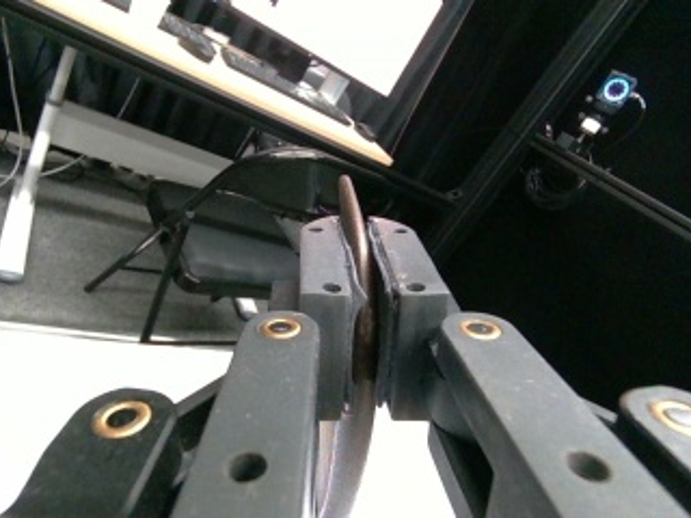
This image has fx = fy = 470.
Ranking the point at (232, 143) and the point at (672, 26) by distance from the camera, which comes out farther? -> point at (232, 143)
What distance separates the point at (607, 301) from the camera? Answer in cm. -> 111.7
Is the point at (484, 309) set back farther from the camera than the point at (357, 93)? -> no
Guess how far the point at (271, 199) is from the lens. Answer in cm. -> 97.2
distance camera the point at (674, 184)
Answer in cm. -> 106.3
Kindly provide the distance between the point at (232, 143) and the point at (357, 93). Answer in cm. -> 52.3
